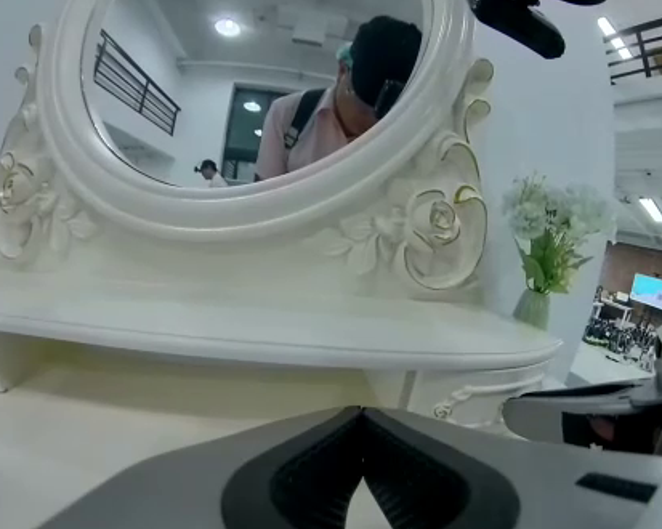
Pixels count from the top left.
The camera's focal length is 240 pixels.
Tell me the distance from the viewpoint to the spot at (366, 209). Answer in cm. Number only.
25.2
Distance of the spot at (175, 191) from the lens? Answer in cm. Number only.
21.1
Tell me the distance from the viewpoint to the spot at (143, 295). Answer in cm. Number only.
19.7
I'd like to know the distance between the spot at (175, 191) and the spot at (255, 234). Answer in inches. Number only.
3.5
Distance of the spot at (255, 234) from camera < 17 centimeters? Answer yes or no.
No
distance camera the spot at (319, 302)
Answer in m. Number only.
0.241
